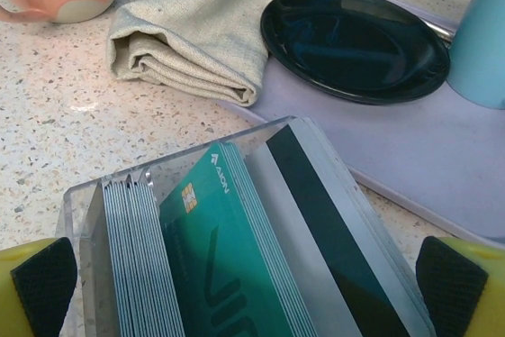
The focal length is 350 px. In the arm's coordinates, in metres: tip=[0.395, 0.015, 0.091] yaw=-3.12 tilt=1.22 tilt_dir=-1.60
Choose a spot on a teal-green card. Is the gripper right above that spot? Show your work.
Teal-green card: at (228, 299)
Spot straight below the gripper: (237, 288)
Error right in the picture ≈ -0.002 m
Error up in the picture ≈ -0.001 m
Picture right, in the arm's axes = (cos(yaw), sin(yaw)) = (cos(-3.12), sin(-3.12)) = (-1.000, -0.022)
Picture up, in the arm's axes = (-sin(yaw), cos(yaw)) = (0.022, -1.000)
Move = error right · picture right + error up · picture up = -0.002 · (-1.000, -0.022) + (-0.001) · (0.022, -1.000) = (0.002, 0.001) m
Target = tip + move = (0.395, 0.015) + (0.002, 0.001) = (0.397, 0.016) m
Length of the move = √(0.002² + 0.001²) = 0.002 m
Lined up (within 0.02 m)? 0.002 < 0.02, so yes
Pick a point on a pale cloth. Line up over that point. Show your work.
Pale cloth: at (216, 60)
Spot straight below the gripper: (237, 288)
Error right in the picture ≈ -0.012 m
Error up in the picture ≈ 0.139 m
Picture right, in the arm's axes = (cos(yaw), sin(yaw)) = (cos(-3.12), sin(-3.12)) = (-1.000, -0.022)
Picture up, in the arm's axes = (-sin(yaw), cos(yaw)) = (0.022, -1.000)
Move = error right · picture right + error up · picture up = -0.012 · (-1.000, -0.022) + 0.139 · (0.022, -1.000) = (0.015, -0.139) m
Target = tip + move = (0.395, 0.015) + (0.015, -0.139) = (0.410, -0.124) m
Length of the move = √(0.015² + (-0.139)²) = 0.140 m
Lined up before moving (within 0.02 m)? 0.140 ≥ 0.02, so no
